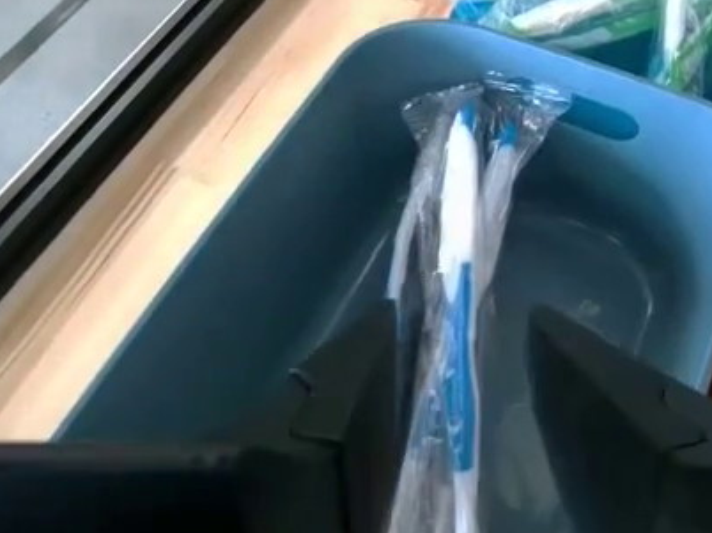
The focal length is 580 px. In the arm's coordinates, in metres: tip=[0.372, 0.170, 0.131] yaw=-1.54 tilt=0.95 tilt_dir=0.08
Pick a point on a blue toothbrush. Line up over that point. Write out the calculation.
Blue toothbrush: at (452, 271)
Where the gripper would land: (464, 439)
Error right in the image ≈ -0.001 m
Error up in the image ≈ 0.049 m
Image right, in the arm's axes = (cos(yaw), sin(yaw)) = (cos(-1.54), sin(-1.54)) = (0.031, -1.000)
Image up, in the arm's axes = (-sin(yaw), cos(yaw)) = (1.000, 0.031)
Move = error right × image right + error up × image up = -0.001 × (0.031, -1.000) + 0.049 × (1.000, 0.031) = (0.049, 0.003) m
New position = tip + move = (0.372, 0.170) + (0.049, 0.003) = (0.421, 0.173) m
Distance to move = √(0.049² + 0.003²) = 0.049 m
Lined up before moving (within 0.02 m)? 0.049 ≥ 0.02, so no
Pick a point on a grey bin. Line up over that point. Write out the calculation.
Grey bin: at (286, 234)
Where the gripper would land: (464, 439)
Error right in the image ≈ -0.055 m
Error up in the image ≈ 0.062 m
Image right, in the arm's axes = (cos(yaw), sin(yaw)) = (cos(-1.54), sin(-1.54)) = (0.031, -1.000)
Image up, in the arm's axes = (-sin(yaw), cos(yaw)) = (1.000, 0.031)
Move = error right × image right + error up × image up = -0.055 × (0.031, -1.000) + 0.062 × (1.000, 0.031) = (0.060, 0.057) m
New position = tip + move = (0.372, 0.170) + (0.060, 0.057) = (0.432, 0.227) m
Distance to move = √(0.060² + 0.057²) = 0.083 m
Lined up before moving (within 0.02 m)? 0.083 ≥ 0.02, so no
